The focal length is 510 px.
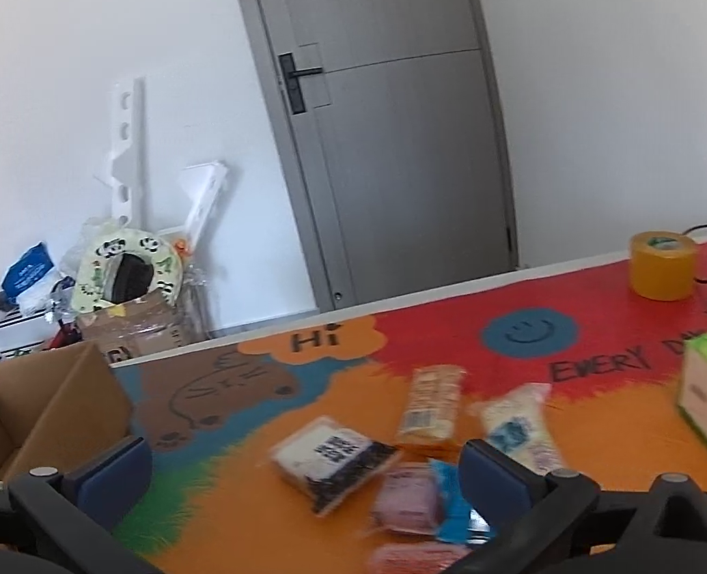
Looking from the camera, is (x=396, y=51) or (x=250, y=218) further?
(x=250, y=218)

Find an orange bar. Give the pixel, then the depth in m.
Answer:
(435,404), 0.356 m

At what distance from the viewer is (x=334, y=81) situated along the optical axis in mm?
1760

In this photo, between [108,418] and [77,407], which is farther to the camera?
[108,418]

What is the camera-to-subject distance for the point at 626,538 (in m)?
0.065

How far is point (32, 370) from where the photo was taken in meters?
0.384

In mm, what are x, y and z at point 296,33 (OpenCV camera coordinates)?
(-184, -921, 1680)

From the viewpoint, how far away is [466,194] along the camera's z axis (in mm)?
1963

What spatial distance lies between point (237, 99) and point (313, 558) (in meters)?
1.744

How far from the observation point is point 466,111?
1842 mm

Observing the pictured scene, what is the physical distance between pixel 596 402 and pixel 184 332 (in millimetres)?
1633

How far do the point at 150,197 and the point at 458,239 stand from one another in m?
1.219

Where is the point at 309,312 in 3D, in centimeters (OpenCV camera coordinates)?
(-18.0, 10.5, 208.1)

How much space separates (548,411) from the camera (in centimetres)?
35.7

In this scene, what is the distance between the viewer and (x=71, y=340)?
183.8 centimetres

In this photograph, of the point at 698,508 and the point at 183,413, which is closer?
the point at 698,508

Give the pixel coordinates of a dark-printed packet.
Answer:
(333, 465)

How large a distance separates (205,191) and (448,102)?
0.959m

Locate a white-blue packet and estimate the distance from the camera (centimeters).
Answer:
(520, 428), 30.2 centimeters

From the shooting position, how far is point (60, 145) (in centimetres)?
171.0
